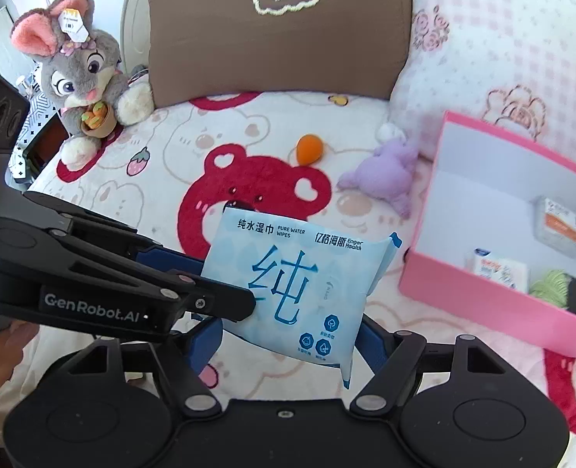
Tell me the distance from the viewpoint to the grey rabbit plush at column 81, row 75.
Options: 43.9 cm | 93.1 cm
43.9 cm
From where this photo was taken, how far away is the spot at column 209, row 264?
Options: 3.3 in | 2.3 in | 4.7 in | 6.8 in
6.8 in
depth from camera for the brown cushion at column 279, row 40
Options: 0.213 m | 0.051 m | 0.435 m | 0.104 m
0.435 m
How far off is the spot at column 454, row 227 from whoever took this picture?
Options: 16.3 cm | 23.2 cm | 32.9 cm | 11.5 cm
32.9 cm
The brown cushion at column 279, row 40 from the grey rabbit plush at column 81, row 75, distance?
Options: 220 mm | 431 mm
431 mm
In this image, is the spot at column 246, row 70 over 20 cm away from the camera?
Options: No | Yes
Yes
